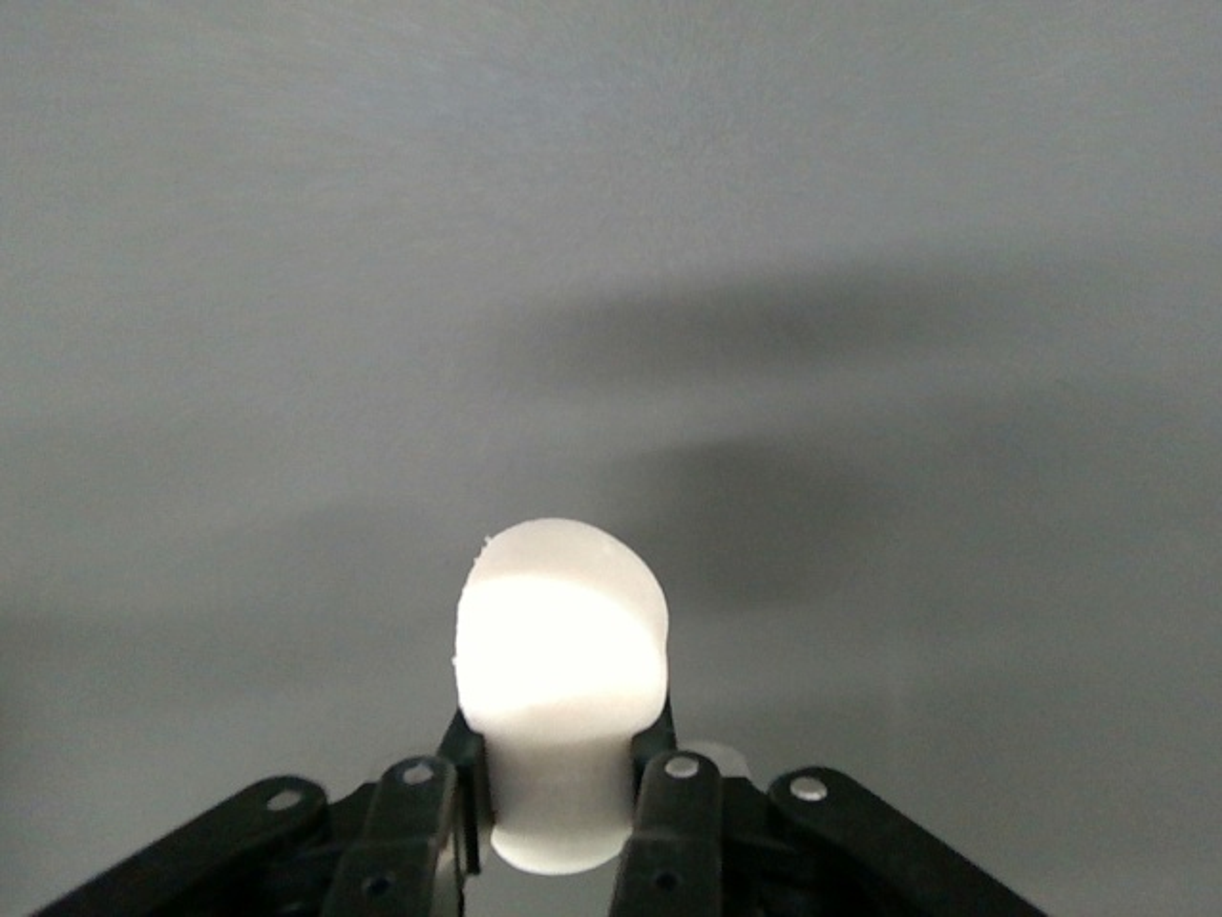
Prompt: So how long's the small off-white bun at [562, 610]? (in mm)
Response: I make the small off-white bun at [562, 610] about 67 mm.

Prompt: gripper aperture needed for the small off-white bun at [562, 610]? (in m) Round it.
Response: That'd be about 0.04 m.

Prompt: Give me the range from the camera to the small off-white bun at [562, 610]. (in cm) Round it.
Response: Close to 13 cm.

